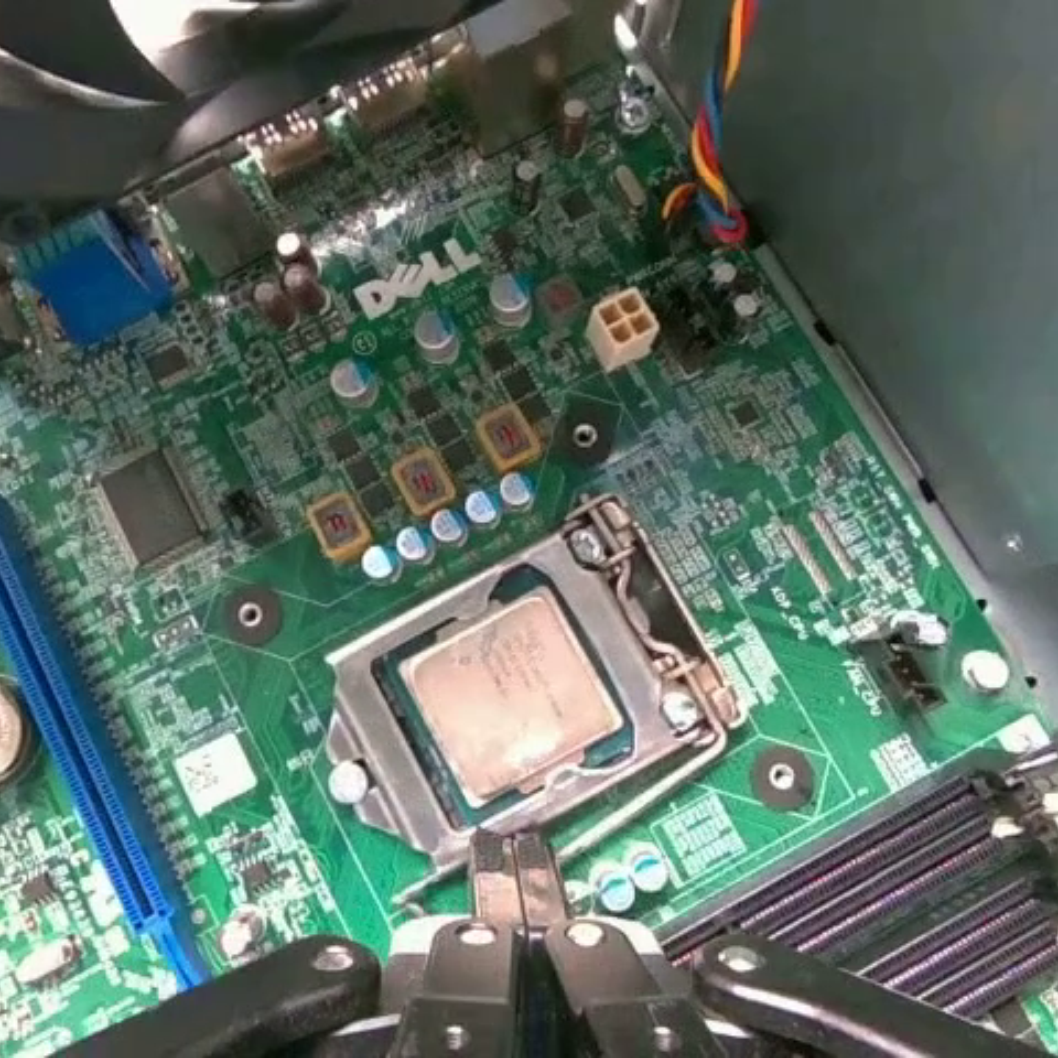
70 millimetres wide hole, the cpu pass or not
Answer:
yes
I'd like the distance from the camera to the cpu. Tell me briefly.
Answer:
Estimated at 161 millimetres.
